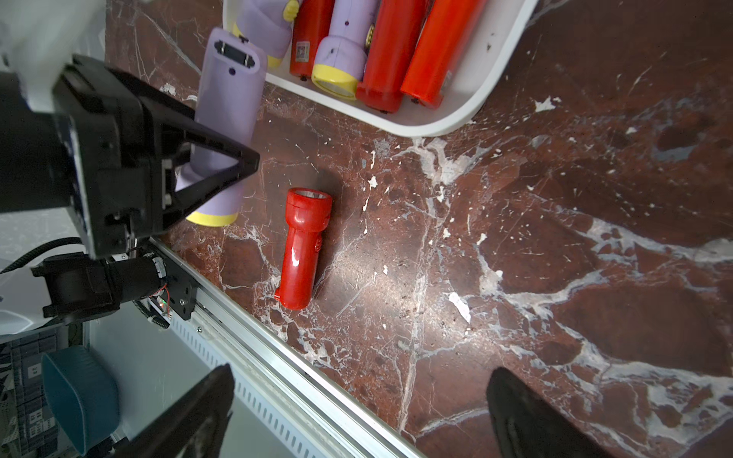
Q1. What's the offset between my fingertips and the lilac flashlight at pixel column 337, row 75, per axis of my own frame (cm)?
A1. I'd say 1.8 centimeters to the left, 9.9 centimeters up and 17.6 centimeters forward.

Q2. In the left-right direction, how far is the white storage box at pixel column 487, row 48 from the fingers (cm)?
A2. 9.7 centimeters to the right or so.

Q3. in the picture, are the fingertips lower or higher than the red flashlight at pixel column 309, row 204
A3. The fingertips are lower in the picture.

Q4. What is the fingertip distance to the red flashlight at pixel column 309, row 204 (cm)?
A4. Close to 17.2 centimeters.

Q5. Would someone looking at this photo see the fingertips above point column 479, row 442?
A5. Yes.

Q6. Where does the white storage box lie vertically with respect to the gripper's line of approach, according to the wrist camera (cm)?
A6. 11.5 centimeters up in the tool frame.

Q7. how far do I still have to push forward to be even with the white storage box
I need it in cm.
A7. The white storage box is 17.1 centimeters ahead.

